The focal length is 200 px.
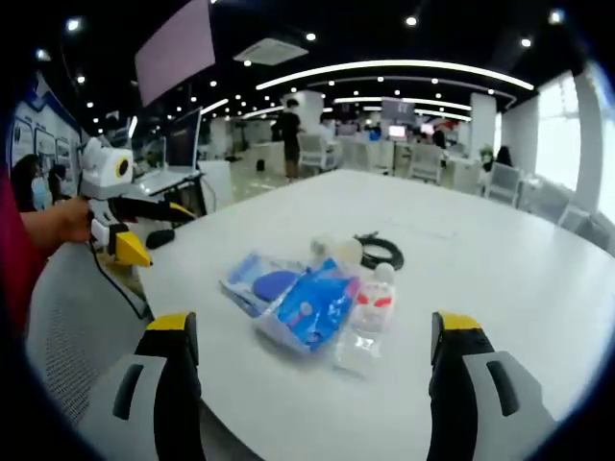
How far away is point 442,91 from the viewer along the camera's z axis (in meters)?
3.914

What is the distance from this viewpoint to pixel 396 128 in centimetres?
289.6

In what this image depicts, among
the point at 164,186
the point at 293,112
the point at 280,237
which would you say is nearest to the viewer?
the point at 280,237

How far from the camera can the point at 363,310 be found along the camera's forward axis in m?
0.225

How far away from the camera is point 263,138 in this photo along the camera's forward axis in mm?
5151

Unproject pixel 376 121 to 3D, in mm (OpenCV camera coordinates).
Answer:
(1610, -2620, 4449)

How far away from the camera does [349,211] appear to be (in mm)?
625

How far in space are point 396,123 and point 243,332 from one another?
3.553 metres

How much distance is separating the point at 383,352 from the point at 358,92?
6.335 metres

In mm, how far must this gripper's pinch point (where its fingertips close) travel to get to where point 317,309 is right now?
128

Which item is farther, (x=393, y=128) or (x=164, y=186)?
(x=393, y=128)

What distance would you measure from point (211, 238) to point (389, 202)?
1.968 ft

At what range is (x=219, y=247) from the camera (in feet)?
1.484

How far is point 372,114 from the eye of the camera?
4530 millimetres

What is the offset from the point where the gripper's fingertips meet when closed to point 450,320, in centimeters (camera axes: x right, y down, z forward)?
(6.0, -0.6, -4.8)

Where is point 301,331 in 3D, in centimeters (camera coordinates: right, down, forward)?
(-1.2, 12.1, 21.1)

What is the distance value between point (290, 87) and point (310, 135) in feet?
10.902

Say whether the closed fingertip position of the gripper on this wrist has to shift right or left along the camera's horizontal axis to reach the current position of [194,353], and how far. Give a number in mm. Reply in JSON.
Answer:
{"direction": "left", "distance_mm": 67}

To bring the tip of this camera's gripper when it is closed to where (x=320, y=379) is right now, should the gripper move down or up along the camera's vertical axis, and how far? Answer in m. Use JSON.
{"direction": "down", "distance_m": 0.120}

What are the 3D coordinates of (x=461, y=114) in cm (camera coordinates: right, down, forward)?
(428.6, -319.0, 399.5)

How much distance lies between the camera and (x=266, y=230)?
1.738 ft

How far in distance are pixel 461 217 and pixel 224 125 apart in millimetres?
5584

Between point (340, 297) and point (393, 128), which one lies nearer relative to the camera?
point (340, 297)

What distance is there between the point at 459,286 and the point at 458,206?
20.51 inches

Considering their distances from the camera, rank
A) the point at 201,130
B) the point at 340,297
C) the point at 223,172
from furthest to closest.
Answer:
the point at 201,130 → the point at 223,172 → the point at 340,297

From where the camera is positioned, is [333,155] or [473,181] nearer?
[473,181]

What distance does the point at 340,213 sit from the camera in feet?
2.017
